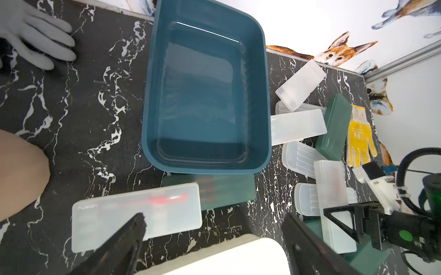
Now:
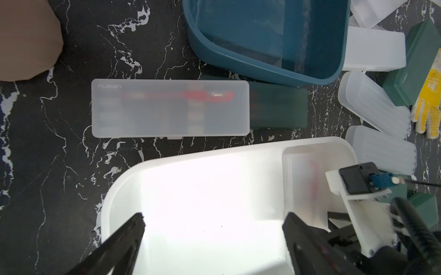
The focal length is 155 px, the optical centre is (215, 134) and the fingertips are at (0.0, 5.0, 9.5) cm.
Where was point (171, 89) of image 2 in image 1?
[138, 198]
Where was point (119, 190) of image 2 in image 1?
out of view
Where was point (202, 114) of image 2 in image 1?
[164, 215]
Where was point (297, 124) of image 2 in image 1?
[248, 198]
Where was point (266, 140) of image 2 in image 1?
[226, 212]
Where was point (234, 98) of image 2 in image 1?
[188, 198]
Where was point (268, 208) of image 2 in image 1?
out of view
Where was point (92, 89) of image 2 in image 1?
[72, 211]
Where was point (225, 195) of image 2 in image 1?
out of view
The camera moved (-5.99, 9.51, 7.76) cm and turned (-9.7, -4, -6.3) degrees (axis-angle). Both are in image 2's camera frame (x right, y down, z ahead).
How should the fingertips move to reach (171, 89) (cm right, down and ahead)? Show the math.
In image 1: (138, 198)
Lens distortion: small, but non-square pixels can throw off triangulation
Depth by eye: about 19.5 cm
Right of the camera: about -5.6 cm
Down from the camera: about -5.3 cm
From the fingertips = (right, down, depth) - fingertips = (-5.6, -5.3, 19.5) - (0.0, 5.0, 9.5) = (-5.6, -10.3, 10.0) cm
Between the fingers? no
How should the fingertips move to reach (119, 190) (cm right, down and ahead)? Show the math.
In image 1: out of view, so can't triangulate
Depth by eye: about 15.4 cm
Right of the camera: about -9.6 cm
Down from the camera: about 5.3 cm
From the fingertips = (right, down, depth) - fingertips = (-9.6, 5.3, 15.4) - (0.0, 5.0, 9.5) = (-9.6, 0.3, 5.9) cm
Between the fingers? no
